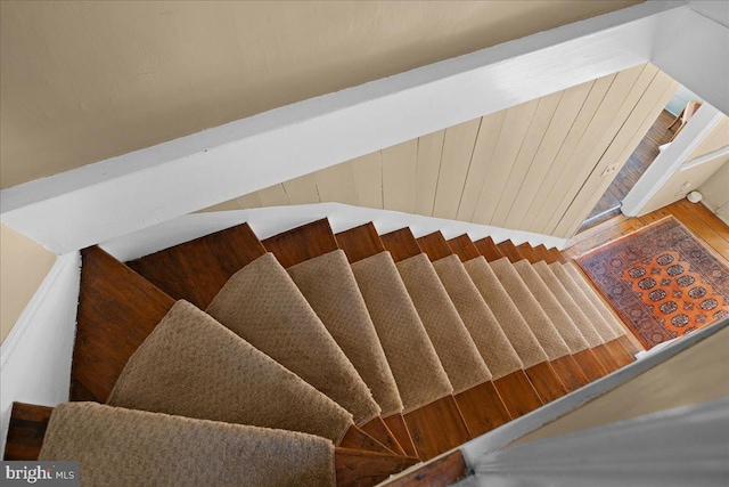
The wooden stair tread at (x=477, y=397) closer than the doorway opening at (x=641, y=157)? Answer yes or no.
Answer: Yes.
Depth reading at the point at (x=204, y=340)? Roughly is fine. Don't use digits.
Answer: One hundred forty-seven centimetres.
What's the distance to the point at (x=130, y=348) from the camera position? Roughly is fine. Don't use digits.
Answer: One hundred forty-eight centimetres.
